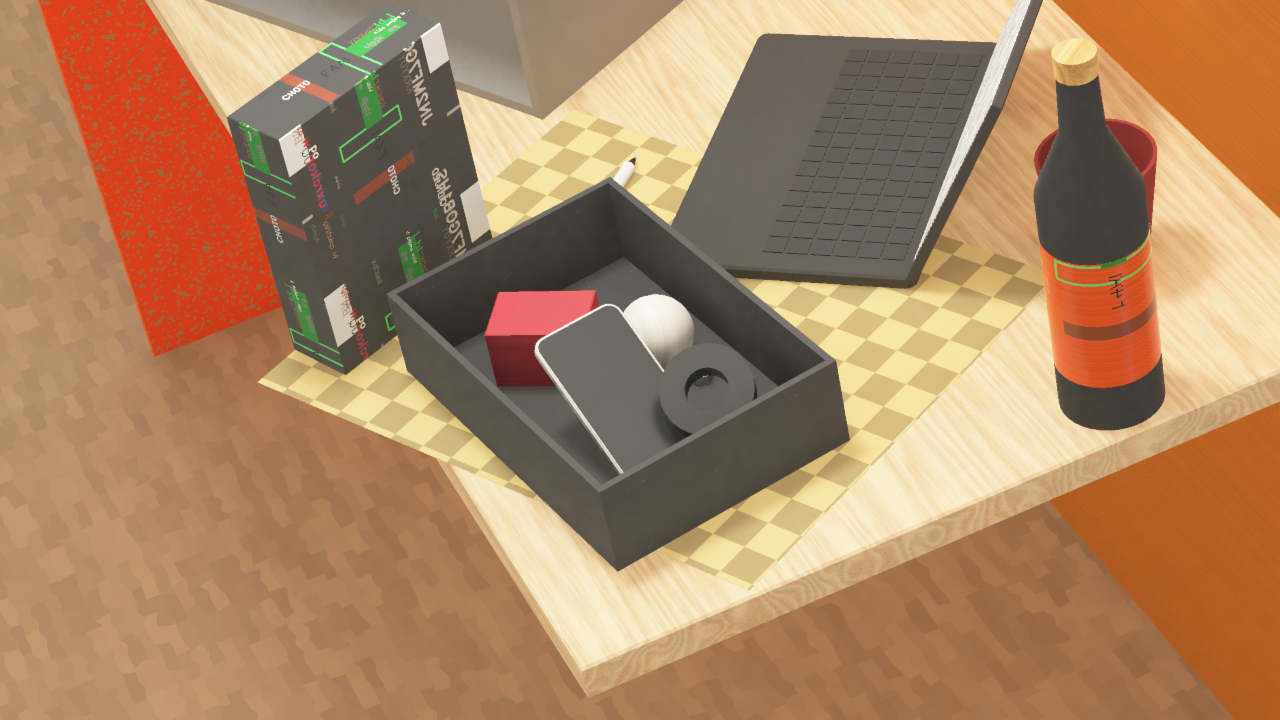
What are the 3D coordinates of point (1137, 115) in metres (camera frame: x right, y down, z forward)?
(0.389, -0.191, 2.840)

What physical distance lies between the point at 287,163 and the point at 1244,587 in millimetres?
1216

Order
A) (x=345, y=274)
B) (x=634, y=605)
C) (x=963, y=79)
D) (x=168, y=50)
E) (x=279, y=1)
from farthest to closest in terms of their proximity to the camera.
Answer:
(x=168, y=50)
(x=279, y=1)
(x=963, y=79)
(x=345, y=274)
(x=634, y=605)

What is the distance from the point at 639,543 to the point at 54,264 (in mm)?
2145

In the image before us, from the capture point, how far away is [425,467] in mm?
4115

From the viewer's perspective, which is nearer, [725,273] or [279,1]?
[725,273]

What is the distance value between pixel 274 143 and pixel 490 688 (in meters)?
1.307

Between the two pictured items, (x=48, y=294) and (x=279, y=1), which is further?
(x=48, y=294)

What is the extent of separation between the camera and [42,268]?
453.3cm

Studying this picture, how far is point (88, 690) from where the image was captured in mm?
3923

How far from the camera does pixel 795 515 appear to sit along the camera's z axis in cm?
254.9

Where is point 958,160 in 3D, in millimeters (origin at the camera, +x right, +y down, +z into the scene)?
(236, -148, 2699)

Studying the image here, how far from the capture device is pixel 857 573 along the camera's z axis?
252.2cm

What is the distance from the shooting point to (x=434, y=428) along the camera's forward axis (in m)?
2.688

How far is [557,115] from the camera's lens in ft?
9.743

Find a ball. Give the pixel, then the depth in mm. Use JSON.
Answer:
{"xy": [661, 326], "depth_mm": 2653}

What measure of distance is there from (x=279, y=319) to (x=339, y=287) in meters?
1.672

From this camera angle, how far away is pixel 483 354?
2.741 metres

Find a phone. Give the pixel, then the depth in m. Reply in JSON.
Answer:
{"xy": [610, 385], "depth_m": 2.607}
